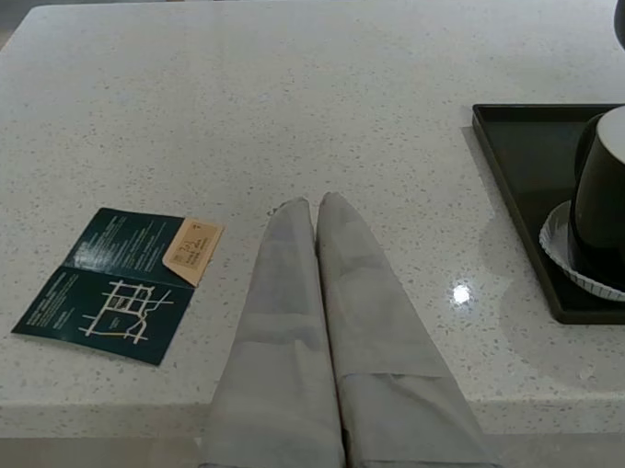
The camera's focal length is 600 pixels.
Question: Could you estimate how far pixel (x=238, y=256) is from the camera?
1: 16.1 in 2: 10.1 in
Answer: 1

Question: What distance separates pixel (x=126, y=177) from the camera?
1: 18.4 in 2: 33.1 in
Answer: 1

Question: For this image, is pixel (x=247, y=36) less than 40 in away from the camera?
1: No 2: Yes
Answer: 2

Question: What's the distance to pixel (x=163, y=315) from the camera position?
1: 7.5 in 2: 14.2 in 3: 27.1 in 4: 3.9 in
Answer: 2

Question: How far from the camera would you say pixel (x=519, y=158) is?
1: 10.9 in 2: 19.9 in
Answer: 2

Question: Find the distance between pixel (x=585, y=261) and the camera.
1: 7.5 in 2: 15.0 in
Answer: 2

Question: What's the camera's distance to pixel (x=612, y=416)?
1: 13.7 in 2: 21.1 in
Answer: 1

